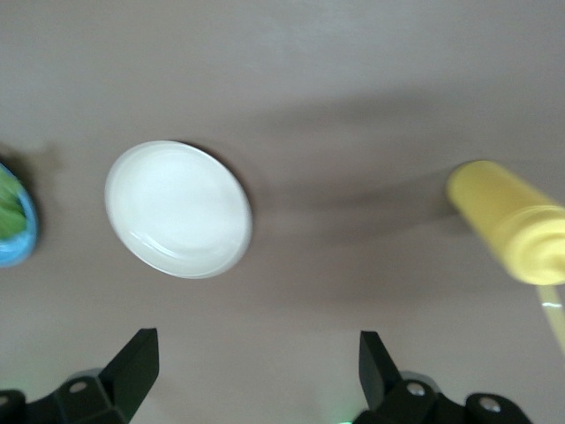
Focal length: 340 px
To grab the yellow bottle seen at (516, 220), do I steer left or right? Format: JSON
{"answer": "right"}
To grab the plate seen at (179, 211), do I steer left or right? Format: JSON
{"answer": "left"}
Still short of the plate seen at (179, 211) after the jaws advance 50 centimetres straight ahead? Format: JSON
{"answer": false}
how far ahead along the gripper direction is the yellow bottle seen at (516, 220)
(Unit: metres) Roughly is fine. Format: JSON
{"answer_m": 0.12}
